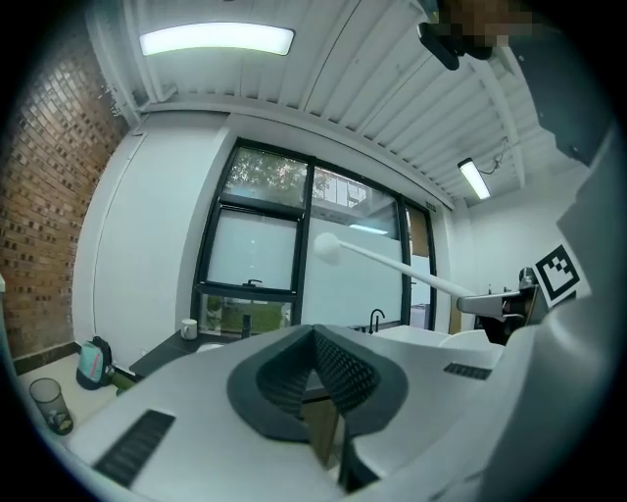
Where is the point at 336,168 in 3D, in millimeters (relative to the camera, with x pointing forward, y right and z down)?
(2159, 321, -1261)

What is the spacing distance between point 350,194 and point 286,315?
74.71 inches

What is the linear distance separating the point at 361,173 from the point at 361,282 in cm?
180.3

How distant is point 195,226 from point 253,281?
2.521 feet

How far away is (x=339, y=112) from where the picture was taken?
1.520 meters

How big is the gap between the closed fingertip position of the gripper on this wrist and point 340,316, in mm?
1847

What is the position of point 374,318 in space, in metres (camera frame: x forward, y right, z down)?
(1.904, 0.832, 1.003)

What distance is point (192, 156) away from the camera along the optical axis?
110.1 centimetres

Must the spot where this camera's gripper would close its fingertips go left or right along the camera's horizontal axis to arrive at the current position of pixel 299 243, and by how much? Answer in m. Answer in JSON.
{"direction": "left", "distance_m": 0.198}

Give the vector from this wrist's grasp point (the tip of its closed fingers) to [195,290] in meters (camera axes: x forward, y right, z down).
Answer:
(1.025, -1.144, 0.352)

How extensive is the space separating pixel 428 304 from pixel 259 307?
10.360 feet

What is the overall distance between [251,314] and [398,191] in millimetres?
3229

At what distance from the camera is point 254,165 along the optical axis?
65.62 inches

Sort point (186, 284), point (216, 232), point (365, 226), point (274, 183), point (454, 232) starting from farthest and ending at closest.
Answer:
point (454, 232) > point (365, 226) > point (274, 183) > point (216, 232) > point (186, 284)

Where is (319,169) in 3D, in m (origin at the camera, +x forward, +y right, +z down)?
(2.048, 0.055, -1.174)

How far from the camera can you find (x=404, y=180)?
7.727ft

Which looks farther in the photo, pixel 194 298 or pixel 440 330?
pixel 440 330

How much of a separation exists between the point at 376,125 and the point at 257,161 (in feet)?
5.644

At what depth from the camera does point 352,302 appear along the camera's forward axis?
1844mm

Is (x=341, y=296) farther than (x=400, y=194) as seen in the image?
No

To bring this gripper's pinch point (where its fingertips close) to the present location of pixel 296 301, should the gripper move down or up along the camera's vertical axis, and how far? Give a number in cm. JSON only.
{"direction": "down", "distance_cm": 52.0}

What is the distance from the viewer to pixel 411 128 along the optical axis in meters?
1.561

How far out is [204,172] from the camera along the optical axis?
109.6 cm

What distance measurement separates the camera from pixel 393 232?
2.419m

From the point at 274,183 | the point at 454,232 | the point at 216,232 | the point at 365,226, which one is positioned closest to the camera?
the point at 216,232

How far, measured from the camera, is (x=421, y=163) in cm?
215.7

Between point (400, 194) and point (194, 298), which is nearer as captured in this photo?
point (194, 298)
